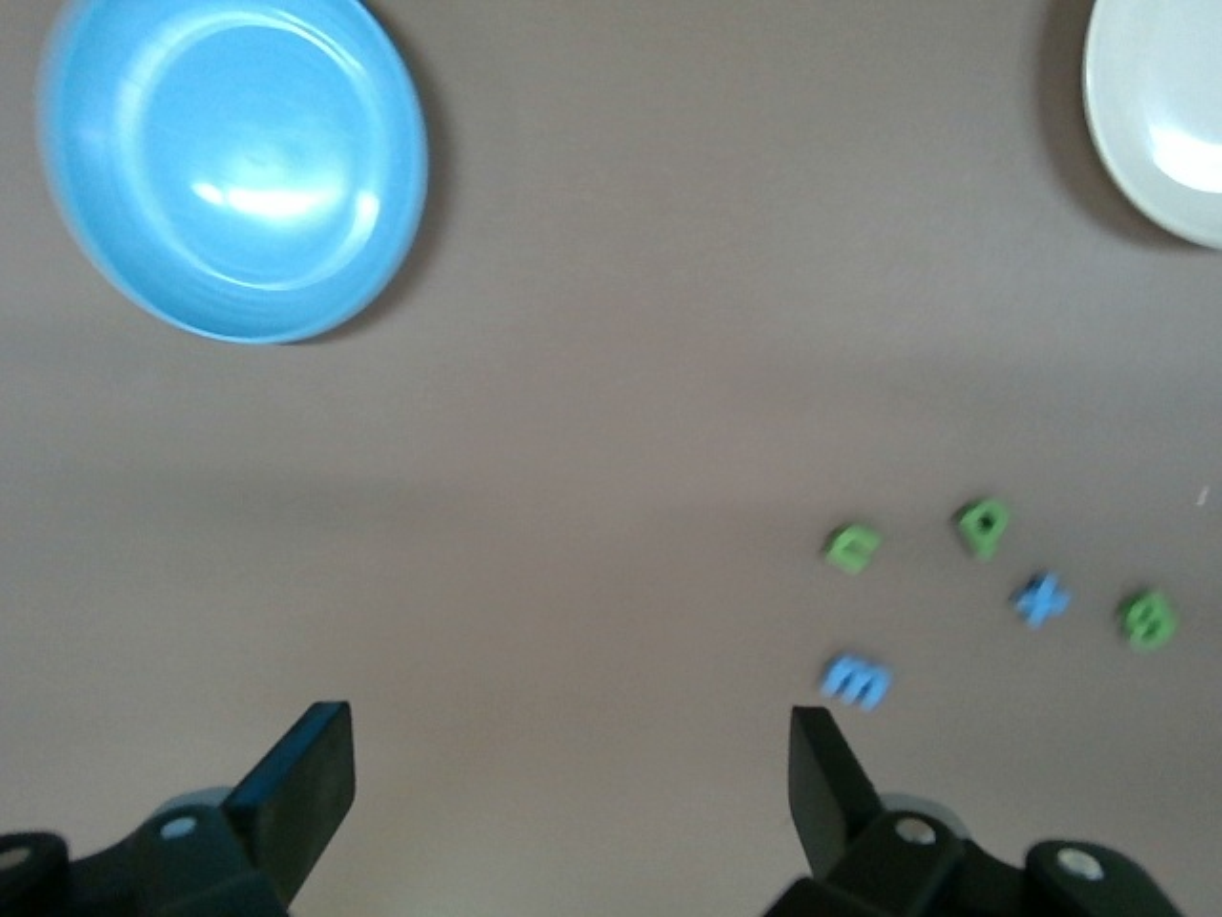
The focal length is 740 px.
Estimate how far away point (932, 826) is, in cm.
10.4
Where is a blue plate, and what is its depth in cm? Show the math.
Location: (235, 153)
Endpoints: (48, 171), (426, 171)
Span in the image = 426 - 48 = 378 px
Physical span ≈ 20.1 cm
Depth = focal length × physical span / span in the image = 740 × 20.1 / 378 = 39.3 cm
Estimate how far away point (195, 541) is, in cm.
45.8
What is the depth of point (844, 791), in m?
0.12
